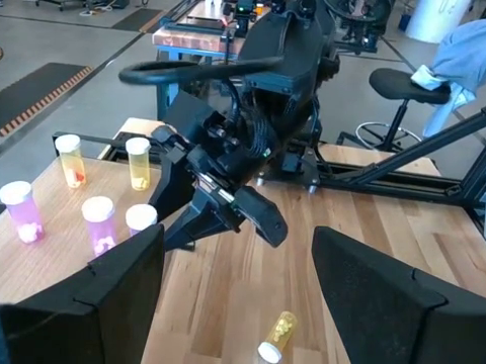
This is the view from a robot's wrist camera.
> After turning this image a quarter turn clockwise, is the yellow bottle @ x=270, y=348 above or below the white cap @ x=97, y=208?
Below
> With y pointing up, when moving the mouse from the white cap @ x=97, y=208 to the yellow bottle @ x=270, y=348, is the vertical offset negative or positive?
Negative
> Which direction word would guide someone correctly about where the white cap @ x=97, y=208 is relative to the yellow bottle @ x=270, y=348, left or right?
Left
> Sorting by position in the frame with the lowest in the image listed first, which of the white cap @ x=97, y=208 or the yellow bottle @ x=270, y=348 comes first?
The yellow bottle
